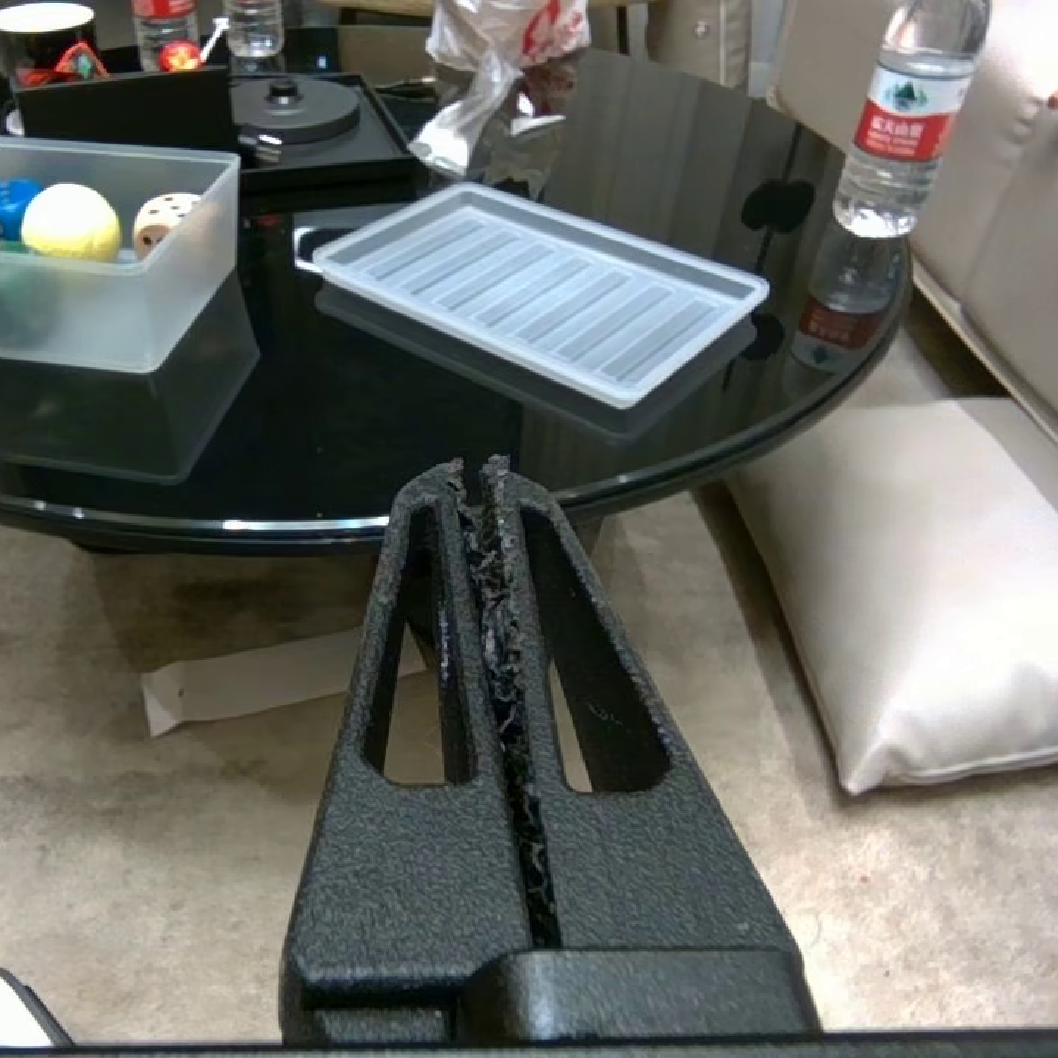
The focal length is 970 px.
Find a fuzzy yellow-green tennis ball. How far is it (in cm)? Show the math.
Pixel: (66, 229)
Edge pixels: (24, 215), (119, 225)
Size in the image = √((119 − 24)² + (225 − 215)²) = 96 px
Actual size ≈ 6.1 cm
Distance from the camera = focal length × actual size / size in the image = 970 × 6.1 / 96 = 61.6 cm
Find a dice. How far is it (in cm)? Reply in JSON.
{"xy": [2, 200], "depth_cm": 64.5}
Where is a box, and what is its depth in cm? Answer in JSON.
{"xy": [125, 306], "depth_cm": 54.0}
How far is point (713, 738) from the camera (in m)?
0.87
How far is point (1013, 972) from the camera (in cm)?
71.8
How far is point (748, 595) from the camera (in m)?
0.99
